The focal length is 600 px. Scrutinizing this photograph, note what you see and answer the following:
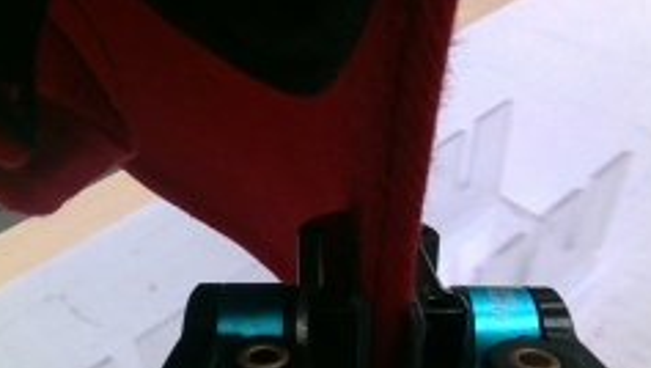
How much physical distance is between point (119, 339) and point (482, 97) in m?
0.295

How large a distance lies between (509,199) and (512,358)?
29.5 cm

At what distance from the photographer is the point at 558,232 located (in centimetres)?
26.4

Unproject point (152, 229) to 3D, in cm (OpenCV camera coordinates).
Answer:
(-10.8, 2.8, 36.7)

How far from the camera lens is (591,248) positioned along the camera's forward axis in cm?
30.9

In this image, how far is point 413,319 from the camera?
8.3cm

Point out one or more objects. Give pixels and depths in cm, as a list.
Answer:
- cap [245, 111]: 10.5 cm

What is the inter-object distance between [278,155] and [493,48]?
419 millimetres

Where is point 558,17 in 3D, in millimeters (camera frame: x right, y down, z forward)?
(196, -138, 520)

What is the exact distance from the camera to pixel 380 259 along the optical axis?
0.087m

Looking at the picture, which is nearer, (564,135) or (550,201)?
(550,201)

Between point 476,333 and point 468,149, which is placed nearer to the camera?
point 476,333

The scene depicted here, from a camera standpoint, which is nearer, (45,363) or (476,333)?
(476,333)

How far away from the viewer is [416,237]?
86 mm

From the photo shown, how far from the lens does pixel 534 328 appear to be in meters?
0.082

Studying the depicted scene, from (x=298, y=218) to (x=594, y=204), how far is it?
0.655 ft

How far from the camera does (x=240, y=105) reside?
0.105 meters

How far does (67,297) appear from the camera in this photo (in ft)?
1.067
